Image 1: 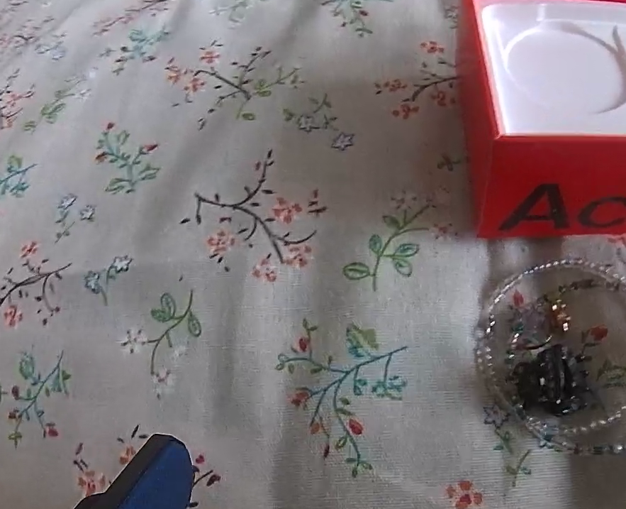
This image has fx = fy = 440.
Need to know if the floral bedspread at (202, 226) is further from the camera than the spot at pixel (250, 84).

no

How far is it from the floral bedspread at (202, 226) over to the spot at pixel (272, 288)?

around 0.044 meters

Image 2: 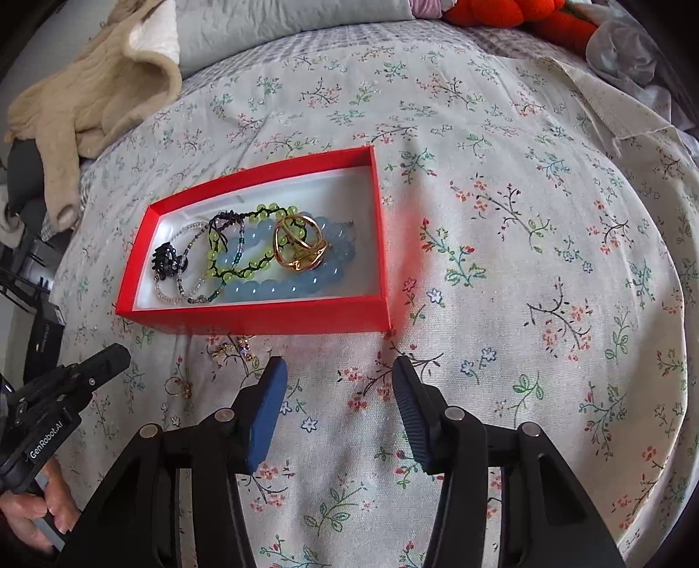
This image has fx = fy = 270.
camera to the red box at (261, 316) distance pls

around 0.128 meters

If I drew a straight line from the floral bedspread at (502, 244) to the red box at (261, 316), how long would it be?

around 0.155 meters

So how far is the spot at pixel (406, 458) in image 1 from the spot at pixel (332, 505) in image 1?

around 0.030 meters

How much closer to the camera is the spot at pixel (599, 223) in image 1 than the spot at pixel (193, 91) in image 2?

0.138 meters

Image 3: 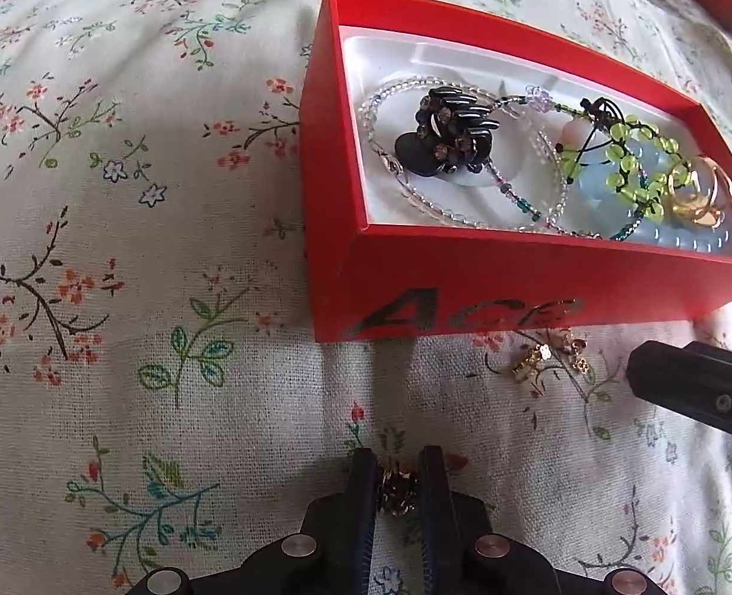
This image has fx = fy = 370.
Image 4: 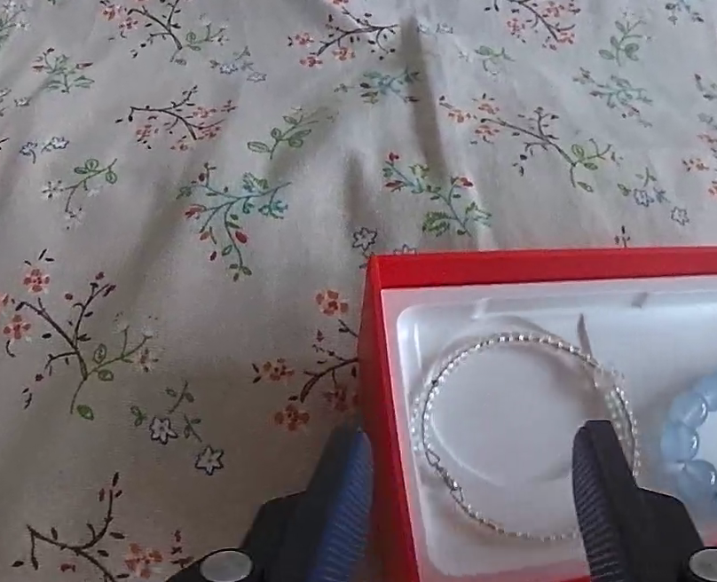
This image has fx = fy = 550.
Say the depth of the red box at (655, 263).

around 0.188 meters

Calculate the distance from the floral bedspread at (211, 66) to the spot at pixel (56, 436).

around 0.210 meters

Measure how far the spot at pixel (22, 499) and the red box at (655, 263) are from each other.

around 0.220 meters

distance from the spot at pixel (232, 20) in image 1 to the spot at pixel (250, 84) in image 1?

around 0.064 meters

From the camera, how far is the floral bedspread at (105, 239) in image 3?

around 0.122 meters

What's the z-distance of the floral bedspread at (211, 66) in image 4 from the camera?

around 0.328 meters

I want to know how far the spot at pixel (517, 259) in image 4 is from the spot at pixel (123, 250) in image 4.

around 0.153 meters

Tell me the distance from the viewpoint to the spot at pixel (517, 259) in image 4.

around 0.180 meters

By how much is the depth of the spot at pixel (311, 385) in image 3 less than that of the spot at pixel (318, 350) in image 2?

0.035 meters

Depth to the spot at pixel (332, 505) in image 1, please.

around 0.162 meters

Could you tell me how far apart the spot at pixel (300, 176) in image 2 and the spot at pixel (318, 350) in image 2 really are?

around 0.108 meters

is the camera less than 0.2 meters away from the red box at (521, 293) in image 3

yes

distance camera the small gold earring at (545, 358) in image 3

around 0.134 meters

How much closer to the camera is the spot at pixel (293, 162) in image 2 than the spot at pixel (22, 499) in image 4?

0.041 meters

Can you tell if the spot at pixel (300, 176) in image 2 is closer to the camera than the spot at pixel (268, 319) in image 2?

no

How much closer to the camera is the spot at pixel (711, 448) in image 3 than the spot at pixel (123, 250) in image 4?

0.109 meters

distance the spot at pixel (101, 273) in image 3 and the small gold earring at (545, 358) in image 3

around 0.145 meters

